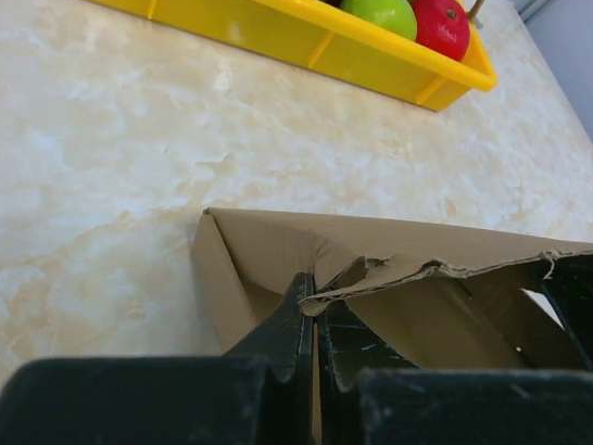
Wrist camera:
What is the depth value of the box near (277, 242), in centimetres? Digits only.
17.7

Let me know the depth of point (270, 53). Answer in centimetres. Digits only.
33.3

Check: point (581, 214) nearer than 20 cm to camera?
no

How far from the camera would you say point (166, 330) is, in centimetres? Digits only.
20.9

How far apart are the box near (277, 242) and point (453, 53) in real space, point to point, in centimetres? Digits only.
30.7

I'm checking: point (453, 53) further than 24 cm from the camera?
yes

